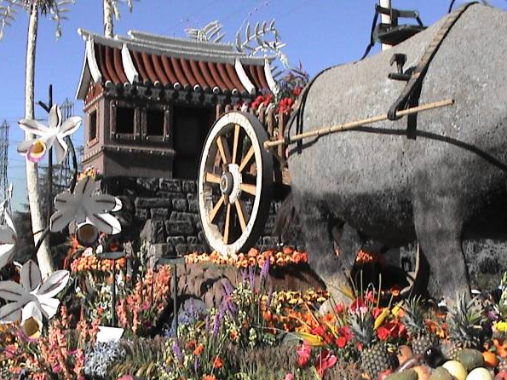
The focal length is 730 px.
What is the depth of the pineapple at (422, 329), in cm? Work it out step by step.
Endpoints: (408, 298), (427, 353)
Real span: about 34.2 cm
Apparent span = sqrt((427 - 408)^2 + (353 - 298)^2) = 58 px
Distance = focal length * real span / apparent span = 730 * 34.2 / 58 = 430.4 cm
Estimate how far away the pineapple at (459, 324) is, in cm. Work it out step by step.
Endpoints: (455, 294), (455, 356)
Real span: about 30.7 cm
Apparent span = 356 - 294 = 62 px
Distance = focal length * real span / apparent span = 730 * 30.7 / 62 = 361.5 cm
